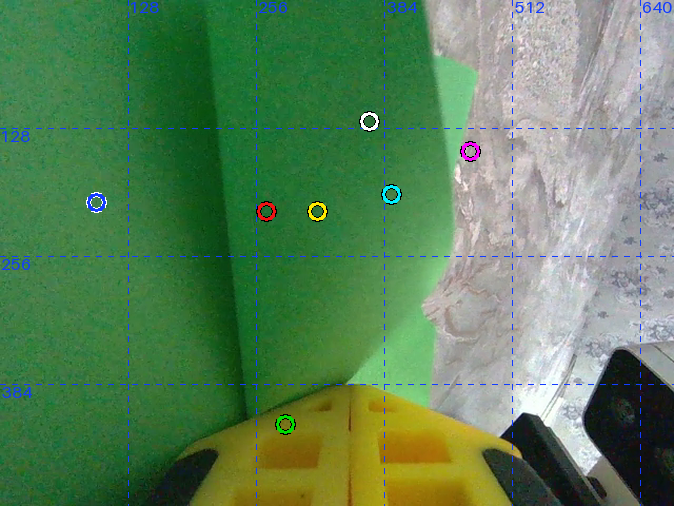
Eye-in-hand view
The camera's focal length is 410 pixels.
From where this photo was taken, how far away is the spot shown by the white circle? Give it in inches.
approximately 2.9 in

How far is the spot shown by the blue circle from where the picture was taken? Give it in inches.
approximately 1.8 in

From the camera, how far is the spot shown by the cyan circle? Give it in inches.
approximately 3.2 in

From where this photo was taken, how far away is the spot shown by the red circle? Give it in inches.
approximately 2.5 in

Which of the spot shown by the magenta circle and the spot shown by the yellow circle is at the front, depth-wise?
the spot shown by the yellow circle

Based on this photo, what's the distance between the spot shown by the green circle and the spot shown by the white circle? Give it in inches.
approximately 2.2 in

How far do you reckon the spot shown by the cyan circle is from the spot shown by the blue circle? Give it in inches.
approximately 2.1 in

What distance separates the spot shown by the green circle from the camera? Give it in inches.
approximately 2.8 in

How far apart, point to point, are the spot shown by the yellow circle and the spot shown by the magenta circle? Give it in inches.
approximately 2.5 in

